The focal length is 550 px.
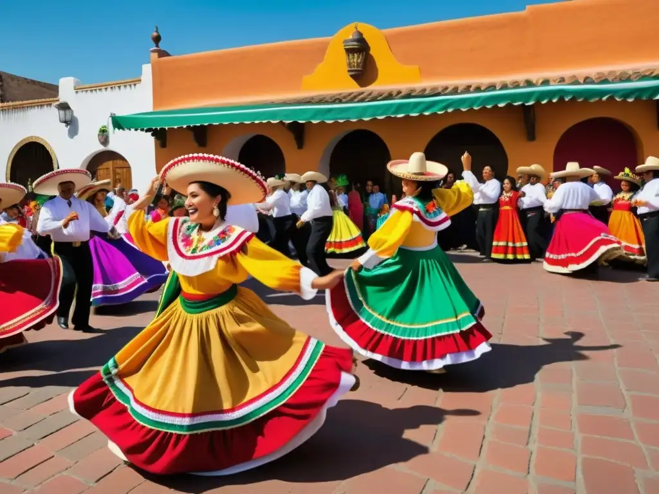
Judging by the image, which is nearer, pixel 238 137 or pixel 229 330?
pixel 229 330

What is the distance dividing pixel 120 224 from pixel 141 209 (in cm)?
425

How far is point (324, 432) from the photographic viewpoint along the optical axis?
125 inches

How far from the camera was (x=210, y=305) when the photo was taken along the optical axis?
2.88 meters

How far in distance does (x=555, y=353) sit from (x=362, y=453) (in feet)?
7.77

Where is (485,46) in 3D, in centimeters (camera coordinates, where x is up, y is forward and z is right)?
(417, 1147, 325)

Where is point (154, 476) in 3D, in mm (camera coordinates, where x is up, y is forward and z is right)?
(-1137, 2730, -866)

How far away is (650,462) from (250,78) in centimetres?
1285

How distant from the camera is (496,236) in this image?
9500mm

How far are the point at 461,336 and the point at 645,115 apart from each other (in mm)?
8161

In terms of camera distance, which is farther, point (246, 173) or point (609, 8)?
point (609, 8)

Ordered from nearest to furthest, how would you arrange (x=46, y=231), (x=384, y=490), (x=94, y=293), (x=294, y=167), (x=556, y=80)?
(x=384, y=490) → (x=46, y=231) → (x=94, y=293) → (x=556, y=80) → (x=294, y=167)

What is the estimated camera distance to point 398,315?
402 cm

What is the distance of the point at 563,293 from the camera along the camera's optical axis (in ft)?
22.4

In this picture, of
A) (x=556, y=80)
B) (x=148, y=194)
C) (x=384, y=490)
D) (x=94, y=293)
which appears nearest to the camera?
(x=384, y=490)

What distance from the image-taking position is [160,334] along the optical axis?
289 centimetres

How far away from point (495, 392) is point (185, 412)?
218 cm

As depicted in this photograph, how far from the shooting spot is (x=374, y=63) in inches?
495

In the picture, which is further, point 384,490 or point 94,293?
point 94,293

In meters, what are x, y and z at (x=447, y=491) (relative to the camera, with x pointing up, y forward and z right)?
(-1.14, 2.58, 0.55)

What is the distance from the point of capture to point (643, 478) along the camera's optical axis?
8.76 feet

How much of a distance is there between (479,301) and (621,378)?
1.12m

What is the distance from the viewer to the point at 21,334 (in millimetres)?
4582
